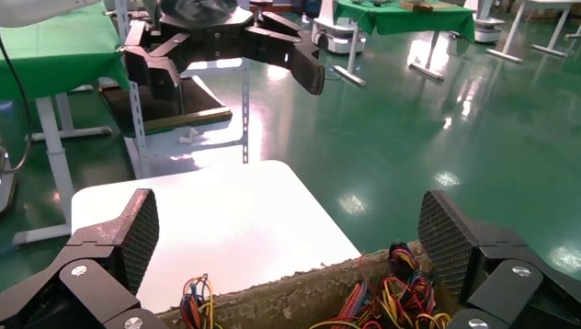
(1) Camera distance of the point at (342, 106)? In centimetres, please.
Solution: 284.5
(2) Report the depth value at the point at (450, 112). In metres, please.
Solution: 2.884
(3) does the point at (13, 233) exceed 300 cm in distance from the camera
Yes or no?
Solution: no
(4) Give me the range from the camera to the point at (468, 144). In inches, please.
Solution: 98.9
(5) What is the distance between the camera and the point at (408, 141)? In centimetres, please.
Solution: 249.4
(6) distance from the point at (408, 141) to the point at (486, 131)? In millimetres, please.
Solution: 580
